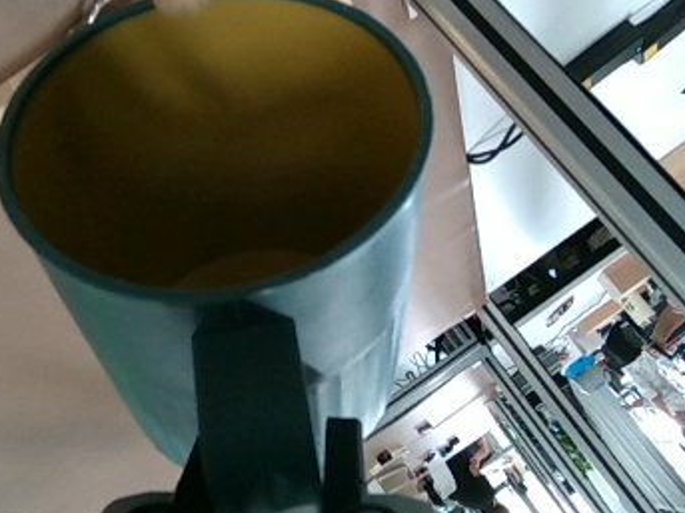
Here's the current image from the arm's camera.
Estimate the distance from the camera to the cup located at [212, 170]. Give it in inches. 7.5 inches
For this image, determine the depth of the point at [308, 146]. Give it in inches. 7.2 inches
